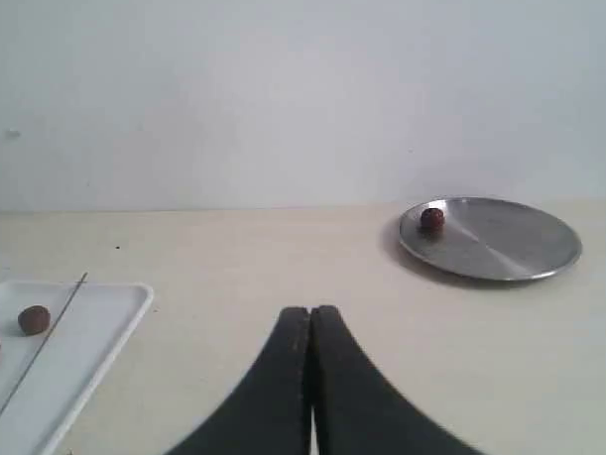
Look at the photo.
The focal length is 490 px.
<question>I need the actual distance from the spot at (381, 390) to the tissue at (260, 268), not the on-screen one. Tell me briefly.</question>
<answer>I don't see the tissue anywhere in the frame.</answer>
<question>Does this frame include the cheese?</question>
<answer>No</answer>
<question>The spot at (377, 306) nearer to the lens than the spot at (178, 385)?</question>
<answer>No</answer>
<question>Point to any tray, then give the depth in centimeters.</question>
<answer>(106, 316), 48.8 centimeters</answer>
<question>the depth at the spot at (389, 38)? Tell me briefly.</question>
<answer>The spot at (389, 38) has a depth from the camera of 57.8 centimeters.</answer>
